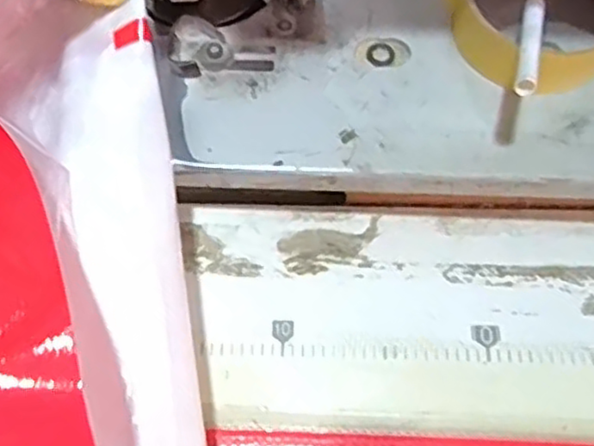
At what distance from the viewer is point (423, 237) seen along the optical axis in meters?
0.366

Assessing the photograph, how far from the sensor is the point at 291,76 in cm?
34.4

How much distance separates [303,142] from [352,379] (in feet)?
0.384

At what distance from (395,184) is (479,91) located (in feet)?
0.208

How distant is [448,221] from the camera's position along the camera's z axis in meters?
0.370

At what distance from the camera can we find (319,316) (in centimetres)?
34.8

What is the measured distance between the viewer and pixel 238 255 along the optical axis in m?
0.360

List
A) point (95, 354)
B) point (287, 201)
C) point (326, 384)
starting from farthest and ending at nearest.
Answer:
point (287, 201) > point (326, 384) > point (95, 354)

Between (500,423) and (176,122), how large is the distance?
0.210 m

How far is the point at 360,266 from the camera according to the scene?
0.359 m

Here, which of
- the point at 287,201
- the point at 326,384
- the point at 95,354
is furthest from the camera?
the point at 287,201

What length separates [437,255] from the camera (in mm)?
362

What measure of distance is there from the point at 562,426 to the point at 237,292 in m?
0.168

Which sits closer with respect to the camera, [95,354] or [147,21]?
[95,354]

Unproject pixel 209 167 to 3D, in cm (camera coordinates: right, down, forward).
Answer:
(-4.2, -2.7, 32.6)

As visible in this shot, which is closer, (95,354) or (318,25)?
(95,354)

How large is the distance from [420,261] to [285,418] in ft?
0.349

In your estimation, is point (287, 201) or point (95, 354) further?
point (287, 201)

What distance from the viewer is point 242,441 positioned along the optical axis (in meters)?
0.321

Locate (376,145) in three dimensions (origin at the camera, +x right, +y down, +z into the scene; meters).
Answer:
(0.038, -0.037, 0.327)

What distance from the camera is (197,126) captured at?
0.333 metres

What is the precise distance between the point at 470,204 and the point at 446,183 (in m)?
0.055

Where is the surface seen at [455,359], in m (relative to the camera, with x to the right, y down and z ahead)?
(0.078, 0.067, 0.339)
